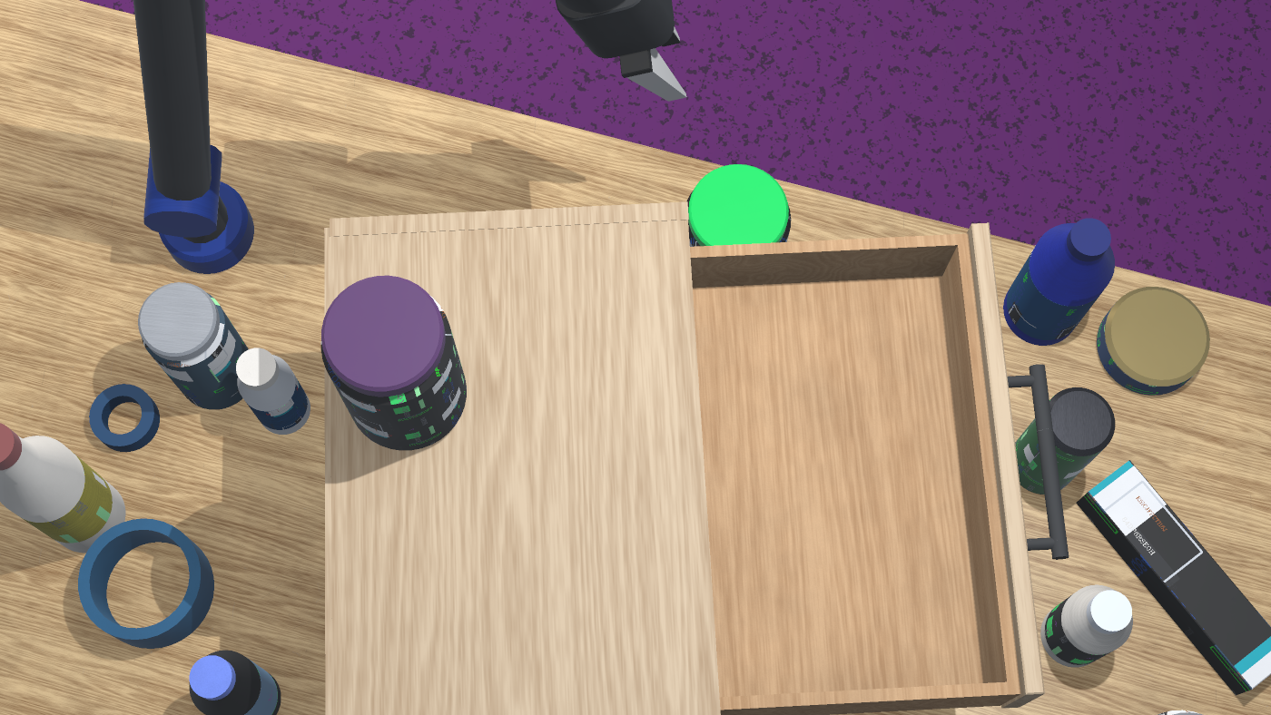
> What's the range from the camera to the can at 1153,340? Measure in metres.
The estimated depth of the can at 1153,340 from the camera is 1.5 metres.
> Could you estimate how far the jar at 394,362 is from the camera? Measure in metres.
The camera sees the jar at 394,362 at a depth of 1.0 metres.
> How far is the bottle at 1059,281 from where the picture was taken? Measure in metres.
The distance between the lens and the bottle at 1059,281 is 1.4 metres.
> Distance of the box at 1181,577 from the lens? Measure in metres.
From where the picture was taken, the box at 1181,577 is about 1.4 metres away.
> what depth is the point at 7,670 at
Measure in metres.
Relative to the camera, the point at 7,670 sits at a depth of 1.4 metres.
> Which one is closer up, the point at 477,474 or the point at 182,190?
Of the point at 477,474 and the point at 182,190, the lower depth value goes to the point at 477,474.
